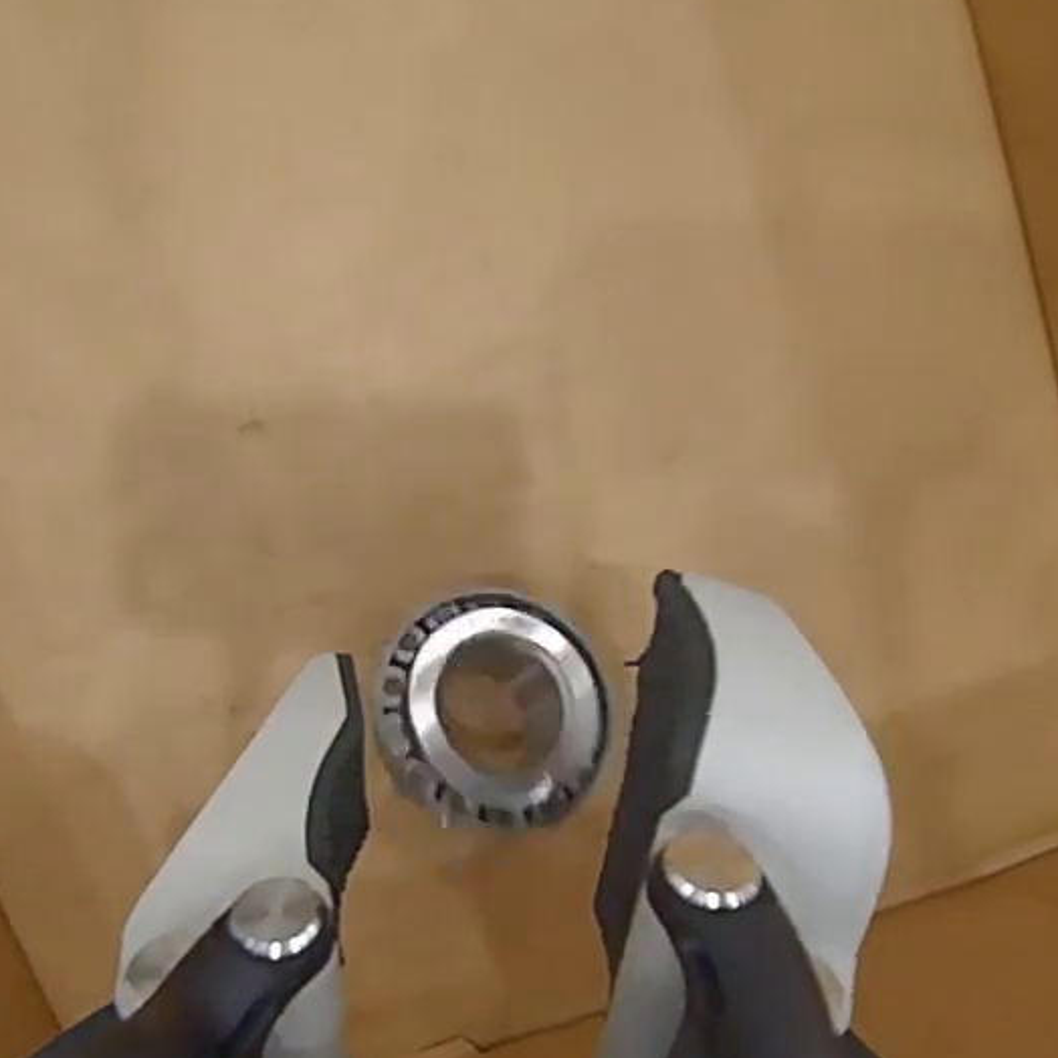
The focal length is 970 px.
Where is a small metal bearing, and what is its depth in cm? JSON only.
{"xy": [416, 715], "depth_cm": 14.6}
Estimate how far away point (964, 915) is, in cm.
16.2
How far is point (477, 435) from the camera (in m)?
0.151
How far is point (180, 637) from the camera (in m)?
0.160
